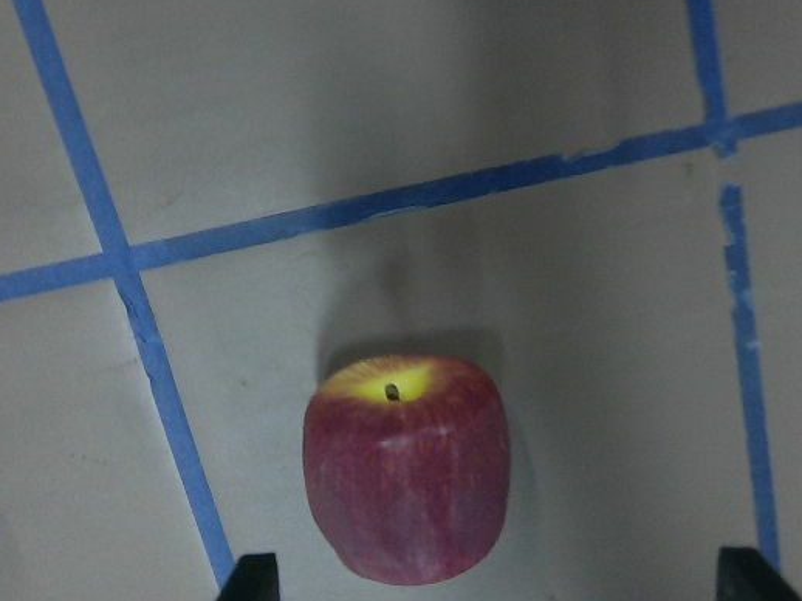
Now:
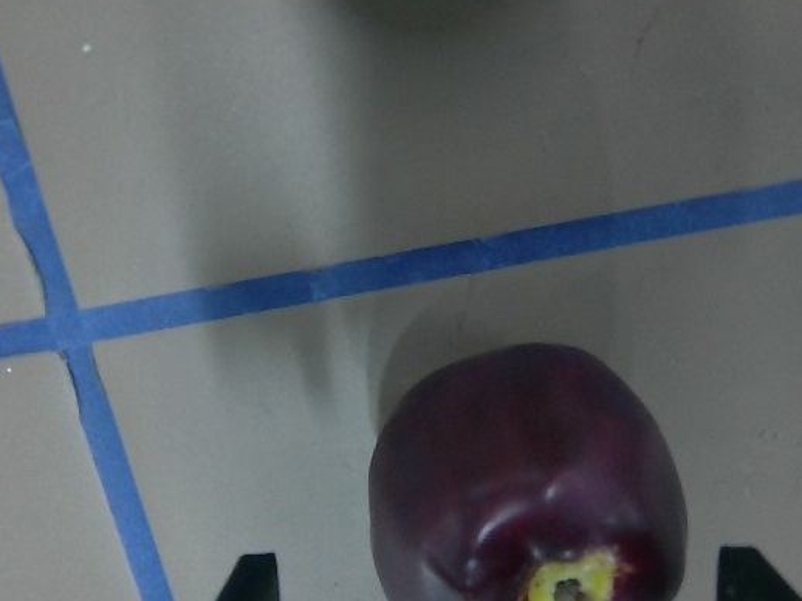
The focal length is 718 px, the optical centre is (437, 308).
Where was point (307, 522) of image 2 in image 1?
out of view
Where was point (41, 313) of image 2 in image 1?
out of view
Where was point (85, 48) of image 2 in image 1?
out of view
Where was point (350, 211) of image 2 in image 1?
out of view
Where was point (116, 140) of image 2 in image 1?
out of view
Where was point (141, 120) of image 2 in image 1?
out of view
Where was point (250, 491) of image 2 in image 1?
out of view
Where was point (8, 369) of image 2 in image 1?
out of view
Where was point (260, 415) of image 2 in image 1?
out of view
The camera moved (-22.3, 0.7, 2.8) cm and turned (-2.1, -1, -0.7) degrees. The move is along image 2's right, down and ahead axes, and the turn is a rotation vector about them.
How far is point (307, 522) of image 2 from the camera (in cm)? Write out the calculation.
In image 1: out of view, so can't triangulate
Depth by eye ≈ 21.9 cm
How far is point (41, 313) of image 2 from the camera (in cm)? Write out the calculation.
In image 1: out of view, so can't triangulate
Depth by eye ≈ 19.4 cm
